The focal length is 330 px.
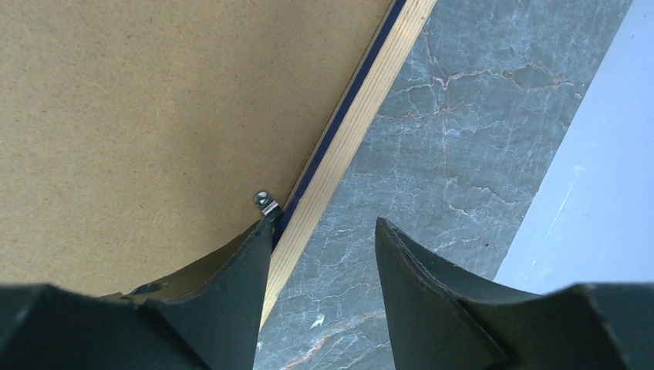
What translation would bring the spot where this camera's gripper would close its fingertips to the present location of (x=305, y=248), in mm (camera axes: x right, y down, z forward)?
(-10, 17, 35)

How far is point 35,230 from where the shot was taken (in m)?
0.11

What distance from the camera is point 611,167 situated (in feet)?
1.18

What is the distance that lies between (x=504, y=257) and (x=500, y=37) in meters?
0.20

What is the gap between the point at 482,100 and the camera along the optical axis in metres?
0.22

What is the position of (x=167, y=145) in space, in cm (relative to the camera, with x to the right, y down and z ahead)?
(-6.0, -1.6, 12.7)

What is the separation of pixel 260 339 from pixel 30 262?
0.378 ft

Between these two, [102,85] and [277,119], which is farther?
[277,119]

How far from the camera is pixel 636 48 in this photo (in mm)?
308

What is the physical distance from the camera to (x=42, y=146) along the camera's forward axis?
0.11 meters

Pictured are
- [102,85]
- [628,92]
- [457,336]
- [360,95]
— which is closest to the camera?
[457,336]

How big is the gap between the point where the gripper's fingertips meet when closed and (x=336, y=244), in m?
0.05

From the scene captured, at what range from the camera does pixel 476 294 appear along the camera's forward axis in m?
0.07

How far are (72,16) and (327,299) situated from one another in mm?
179

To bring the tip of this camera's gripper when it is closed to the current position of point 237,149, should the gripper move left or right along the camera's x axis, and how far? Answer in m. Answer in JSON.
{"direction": "left", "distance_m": 0.036}

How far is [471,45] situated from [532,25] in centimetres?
6.1

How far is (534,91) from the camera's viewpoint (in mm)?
247

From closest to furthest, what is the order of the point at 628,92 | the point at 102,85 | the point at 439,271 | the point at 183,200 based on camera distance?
the point at 439,271, the point at 102,85, the point at 183,200, the point at 628,92

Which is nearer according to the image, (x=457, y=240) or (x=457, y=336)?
(x=457, y=336)

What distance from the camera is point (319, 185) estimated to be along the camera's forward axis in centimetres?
17.1

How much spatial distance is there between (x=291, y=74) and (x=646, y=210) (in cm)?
57.8

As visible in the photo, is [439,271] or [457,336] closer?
[457,336]

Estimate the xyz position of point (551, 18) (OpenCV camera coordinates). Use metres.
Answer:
(0.157, -0.116, 0.229)

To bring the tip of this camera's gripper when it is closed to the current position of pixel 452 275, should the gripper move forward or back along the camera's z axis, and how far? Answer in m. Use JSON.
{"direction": "back", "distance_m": 0.067}

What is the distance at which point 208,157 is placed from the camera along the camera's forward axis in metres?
0.14

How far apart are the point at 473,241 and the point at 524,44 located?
0.15 m

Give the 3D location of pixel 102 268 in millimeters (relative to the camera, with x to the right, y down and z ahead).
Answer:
(-88, 32, 130)
